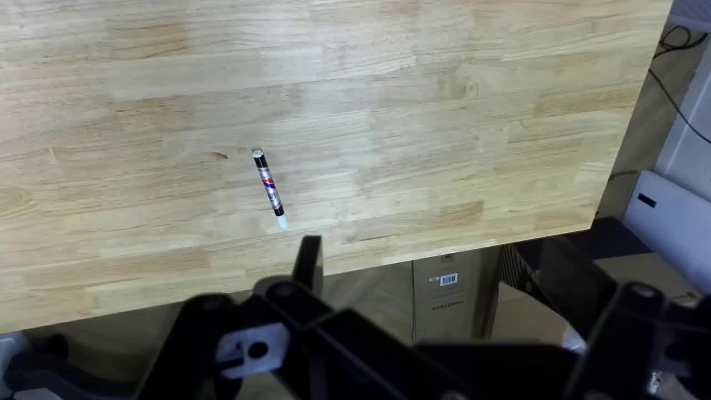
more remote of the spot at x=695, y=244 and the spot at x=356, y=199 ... The spot at x=695, y=244
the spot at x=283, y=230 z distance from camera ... 704 mm
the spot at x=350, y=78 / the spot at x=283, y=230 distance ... 282 mm
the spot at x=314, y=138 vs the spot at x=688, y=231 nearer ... The spot at x=314, y=138
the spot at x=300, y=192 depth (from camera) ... 669 mm
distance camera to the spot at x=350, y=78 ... 582 mm
